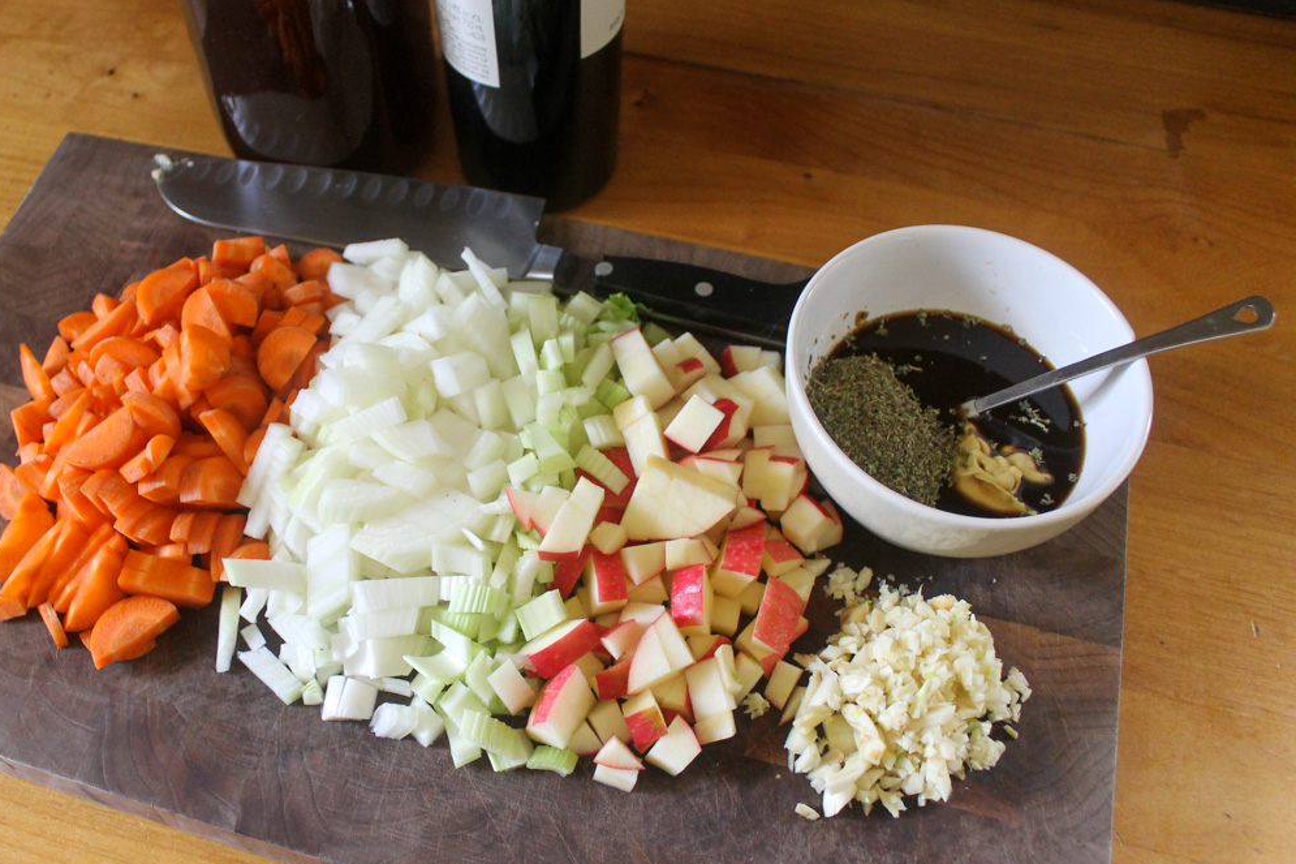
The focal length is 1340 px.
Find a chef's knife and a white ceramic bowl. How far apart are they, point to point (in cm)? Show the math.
Chef's knife: pixel (463, 230), depth: about 58.8 cm
White ceramic bowl: pixel (997, 300), depth: about 52.1 cm
Offset across the image: about 21.4 cm
Depth offset = 58.8 - 52.1 = 6.7 cm
Straight-line distance = sqrt(offset across the image^2 + depth offset^2) = sqrt(21.4^2 + 6.7^2) = 22.4 cm
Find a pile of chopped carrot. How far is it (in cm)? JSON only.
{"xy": [150, 442], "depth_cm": 51.3}
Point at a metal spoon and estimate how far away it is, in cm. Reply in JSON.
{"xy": [1139, 347], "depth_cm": 46.9}
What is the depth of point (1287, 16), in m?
0.678
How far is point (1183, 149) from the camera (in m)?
0.646
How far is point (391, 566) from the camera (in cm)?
50.8
